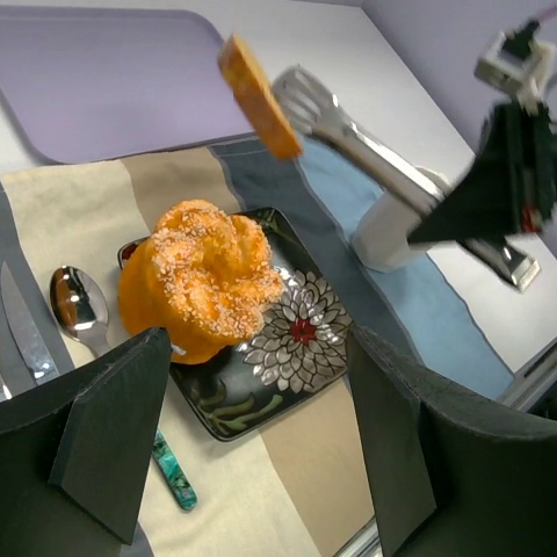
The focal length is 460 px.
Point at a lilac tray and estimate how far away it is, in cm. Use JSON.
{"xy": [99, 84], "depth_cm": 49.7}
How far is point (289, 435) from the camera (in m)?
0.391
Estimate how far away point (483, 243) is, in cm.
35.2
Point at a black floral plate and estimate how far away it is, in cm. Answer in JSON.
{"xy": [255, 380], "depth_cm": 39.9}
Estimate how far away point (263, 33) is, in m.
0.691
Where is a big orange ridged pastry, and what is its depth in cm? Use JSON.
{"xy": [202, 281], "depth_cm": 32.0}
